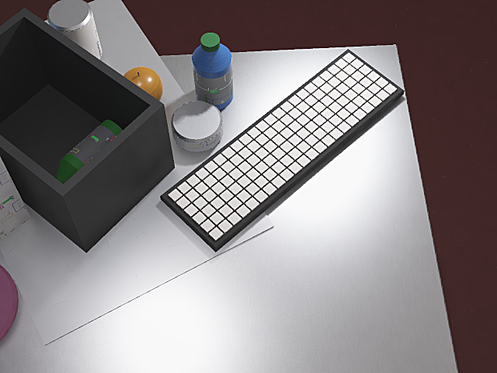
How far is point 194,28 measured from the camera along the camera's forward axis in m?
2.293

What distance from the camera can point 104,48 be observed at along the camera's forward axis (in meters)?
1.441

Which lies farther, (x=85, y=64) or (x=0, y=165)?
(x=85, y=64)

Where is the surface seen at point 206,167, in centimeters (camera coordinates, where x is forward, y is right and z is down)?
(128.6, -6.8, -3.0)

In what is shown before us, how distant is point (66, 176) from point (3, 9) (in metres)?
1.286

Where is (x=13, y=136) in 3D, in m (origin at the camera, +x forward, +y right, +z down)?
(1.341, -0.392, -0.083)

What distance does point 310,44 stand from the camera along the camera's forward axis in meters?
2.254

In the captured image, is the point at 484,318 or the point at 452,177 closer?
the point at 484,318

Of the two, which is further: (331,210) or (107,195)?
(331,210)

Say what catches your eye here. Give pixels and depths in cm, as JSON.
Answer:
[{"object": "bottle", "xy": [213, 71], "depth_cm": 128.4}]

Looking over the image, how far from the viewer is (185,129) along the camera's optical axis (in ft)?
4.276

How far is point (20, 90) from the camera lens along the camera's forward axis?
1.348 m

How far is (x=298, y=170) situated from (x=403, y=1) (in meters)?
1.226

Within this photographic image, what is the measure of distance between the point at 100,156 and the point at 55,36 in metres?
0.238

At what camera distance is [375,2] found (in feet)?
7.654

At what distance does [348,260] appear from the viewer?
1.218 meters

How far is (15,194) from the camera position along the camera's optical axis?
1.195 metres

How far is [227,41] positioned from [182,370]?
131.3 cm
